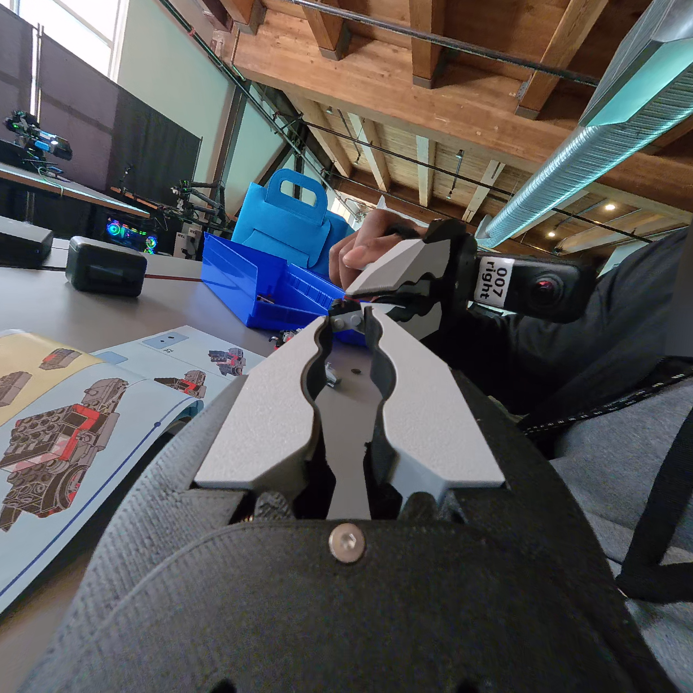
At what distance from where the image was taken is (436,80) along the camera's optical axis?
133.01 inches

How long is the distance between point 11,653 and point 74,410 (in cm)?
10.2

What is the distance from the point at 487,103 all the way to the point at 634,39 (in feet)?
6.714

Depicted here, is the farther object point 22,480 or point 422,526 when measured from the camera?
point 22,480

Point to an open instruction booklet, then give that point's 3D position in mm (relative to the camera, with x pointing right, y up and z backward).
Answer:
(75, 405), at (-155, -33, -166)

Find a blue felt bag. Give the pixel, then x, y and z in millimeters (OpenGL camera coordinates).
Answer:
[288, 229], at (-163, 333, -825)

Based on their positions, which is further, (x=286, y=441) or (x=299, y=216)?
(x=299, y=216)

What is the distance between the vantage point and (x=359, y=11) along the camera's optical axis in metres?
3.141

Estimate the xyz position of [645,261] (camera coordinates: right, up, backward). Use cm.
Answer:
(30.7, 8.7, -29.8)

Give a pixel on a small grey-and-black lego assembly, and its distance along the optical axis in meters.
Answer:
(345, 318), 0.137 meters

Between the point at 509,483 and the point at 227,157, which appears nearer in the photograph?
the point at 509,483

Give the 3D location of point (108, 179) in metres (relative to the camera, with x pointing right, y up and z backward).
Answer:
(-2.789, 1.952, -3.407)

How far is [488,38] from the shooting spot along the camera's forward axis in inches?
110.92

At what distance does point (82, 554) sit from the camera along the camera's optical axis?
0.427 feet

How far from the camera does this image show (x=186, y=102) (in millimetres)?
3956

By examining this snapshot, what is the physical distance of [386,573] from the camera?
0.153ft

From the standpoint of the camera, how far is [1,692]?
3.60 inches

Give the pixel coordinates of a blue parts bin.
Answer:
(262, 296)

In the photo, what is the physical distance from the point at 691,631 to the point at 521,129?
4398 mm

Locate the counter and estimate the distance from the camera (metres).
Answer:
(94, 318), 0.320 metres

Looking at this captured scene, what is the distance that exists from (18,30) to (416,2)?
332.4cm

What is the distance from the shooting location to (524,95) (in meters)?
2.941
